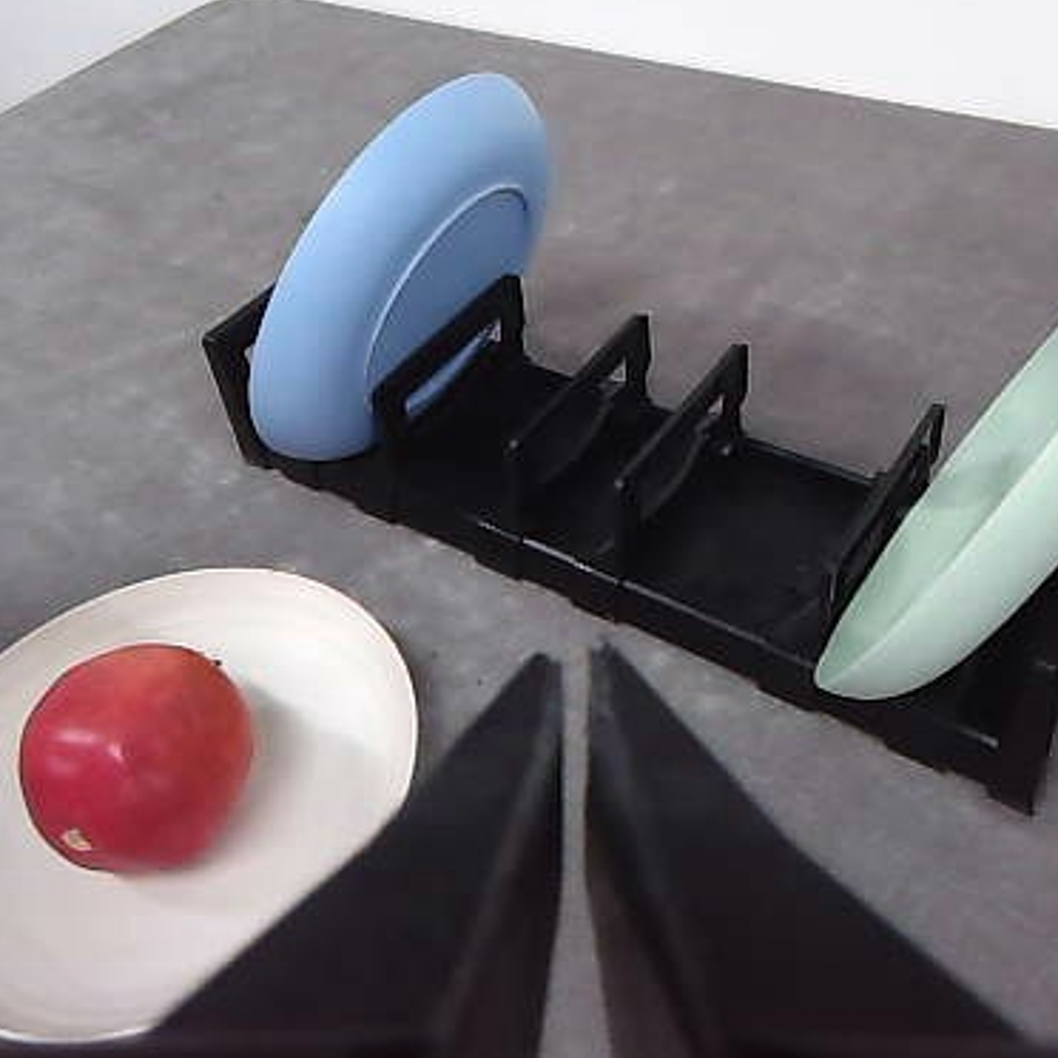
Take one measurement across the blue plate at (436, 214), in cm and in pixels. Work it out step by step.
Actual size: about 18.5 cm
Opposite edges: (257, 424), (533, 106)
Size in the image = sqrt((533 - 257)^2 + (424 - 106)^2) = 421 px
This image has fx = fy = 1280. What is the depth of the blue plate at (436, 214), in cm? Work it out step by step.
Distance from the camera = focal length * actual size / size in the image = 1280 * 18.5 / 421 = 56.2 cm
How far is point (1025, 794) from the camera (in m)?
0.46
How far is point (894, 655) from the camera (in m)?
0.40
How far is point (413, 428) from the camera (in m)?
0.60
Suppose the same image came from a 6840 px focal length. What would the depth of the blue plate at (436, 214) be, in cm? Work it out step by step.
Distance from the camera = focal length * actual size / size in the image = 6840 * 18.5 / 421 = 300.6 cm
